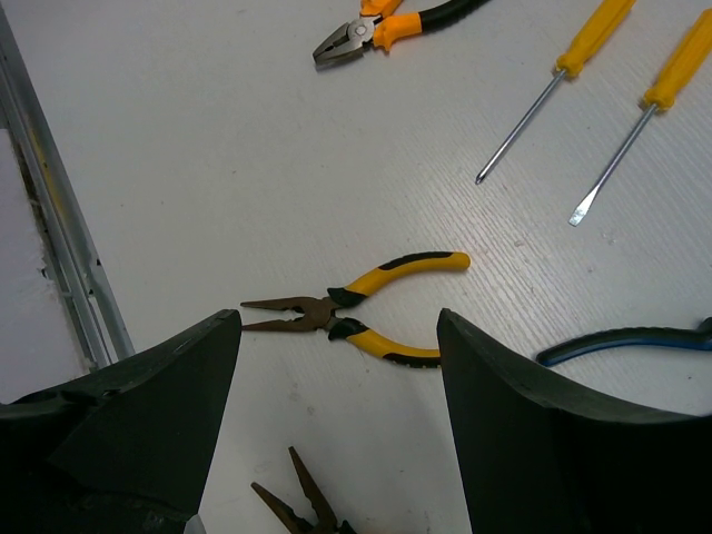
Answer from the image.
1. Judged from the camera's view, is the sentence 'the handle located at column 683, row 63 is not on the gripper's right' false or true?
false
2. If the picture were rotated 90 degrees to the left, would the yellow-black pliers located at column 319, row 310 sit below or above the screwdriver located at column 592, row 33?
below
3. With x set to the handle located at column 683, row 63's center column, would img[:, x:] contain the yellow-black pliers located at column 319, row 310's center?
no
4. After the wrist spins the camera 360 degrees about its viewing axis, where does the screwdriver located at column 592, row 33 appear, right or left?
right
